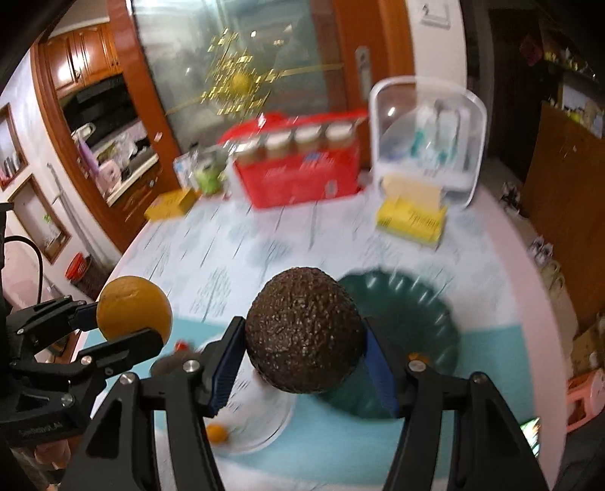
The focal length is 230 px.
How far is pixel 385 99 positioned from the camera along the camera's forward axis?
0.357m

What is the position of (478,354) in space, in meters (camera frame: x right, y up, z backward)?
(0.263, -0.142, -0.253)

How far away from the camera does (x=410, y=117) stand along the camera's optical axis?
0.418 metres

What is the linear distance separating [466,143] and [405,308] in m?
0.368

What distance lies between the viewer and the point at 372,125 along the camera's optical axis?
40.2cm

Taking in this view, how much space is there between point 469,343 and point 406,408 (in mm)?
314

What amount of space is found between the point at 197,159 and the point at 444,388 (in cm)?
74.9

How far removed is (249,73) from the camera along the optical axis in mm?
482

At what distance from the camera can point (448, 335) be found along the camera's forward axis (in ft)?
0.884

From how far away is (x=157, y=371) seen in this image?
0.292 m

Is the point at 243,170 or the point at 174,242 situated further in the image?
the point at 174,242

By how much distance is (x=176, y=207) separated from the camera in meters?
0.637

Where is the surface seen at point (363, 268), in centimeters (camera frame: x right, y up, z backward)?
(10.7, -1.6, -40.4)

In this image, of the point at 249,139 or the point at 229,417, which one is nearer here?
the point at 229,417

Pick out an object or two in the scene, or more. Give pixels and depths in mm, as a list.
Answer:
- avocado [304, 331]: 90 mm
- green plate [420, 314]: 314 mm

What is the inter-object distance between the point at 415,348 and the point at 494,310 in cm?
17.1

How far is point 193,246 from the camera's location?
1.772 feet

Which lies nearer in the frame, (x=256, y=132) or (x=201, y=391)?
(x=201, y=391)
